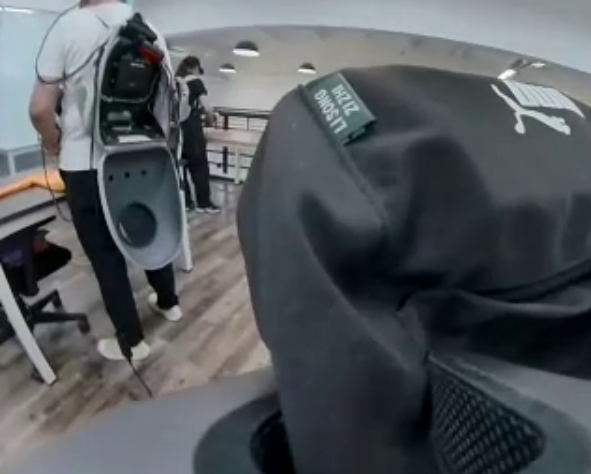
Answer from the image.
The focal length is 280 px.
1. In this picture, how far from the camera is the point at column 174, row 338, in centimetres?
The point at column 174, row 338 sits about 146.9cm away.
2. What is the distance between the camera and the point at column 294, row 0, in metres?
Roughly 2.790m.
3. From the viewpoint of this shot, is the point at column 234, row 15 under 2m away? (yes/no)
No
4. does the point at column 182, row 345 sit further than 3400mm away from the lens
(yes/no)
No
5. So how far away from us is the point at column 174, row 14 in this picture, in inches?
It's roughly 135.4in from the lens.
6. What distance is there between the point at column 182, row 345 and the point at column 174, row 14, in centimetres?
I'd say 429.7cm.
